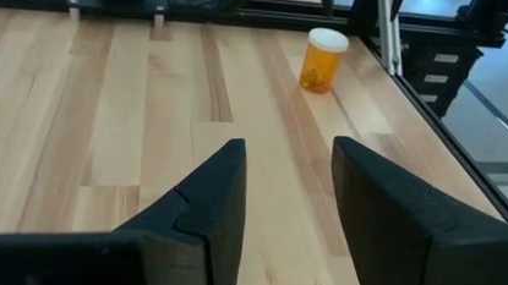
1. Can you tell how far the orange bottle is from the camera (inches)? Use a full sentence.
The camera sees the orange bottle at a depth of 17.6 in.
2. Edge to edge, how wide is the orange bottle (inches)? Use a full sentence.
A grasp on the orange bottle requires a jaw opening of about 1.6 in.
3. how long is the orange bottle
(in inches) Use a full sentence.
The overall length of the orange bottle works out to 2.9 in.
